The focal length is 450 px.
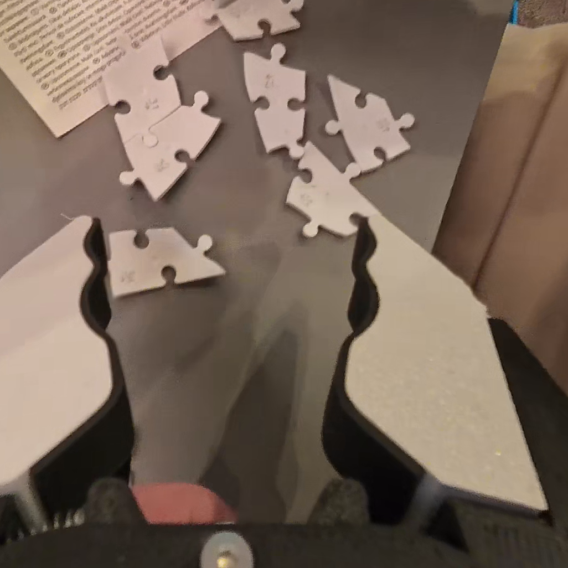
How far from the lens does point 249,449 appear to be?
0.167 metres

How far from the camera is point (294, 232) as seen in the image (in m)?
0.175

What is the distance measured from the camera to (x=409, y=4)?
0.191 metres

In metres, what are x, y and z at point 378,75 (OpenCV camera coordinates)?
(0.038, -0.088, 0.186)

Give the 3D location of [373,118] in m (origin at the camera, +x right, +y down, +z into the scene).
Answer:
(0.035, -0.068, 0.183)

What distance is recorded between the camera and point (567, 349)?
197mm

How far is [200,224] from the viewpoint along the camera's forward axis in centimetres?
16.5

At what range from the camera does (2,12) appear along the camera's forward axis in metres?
0.148

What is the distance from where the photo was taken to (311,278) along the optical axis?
17.6 centimetres

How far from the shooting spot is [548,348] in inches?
7.93

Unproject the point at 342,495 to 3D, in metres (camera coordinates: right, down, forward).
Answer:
(0.007, 0.027, 0.062)

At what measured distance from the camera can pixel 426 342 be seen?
0.285 feet

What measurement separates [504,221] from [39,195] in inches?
8.03
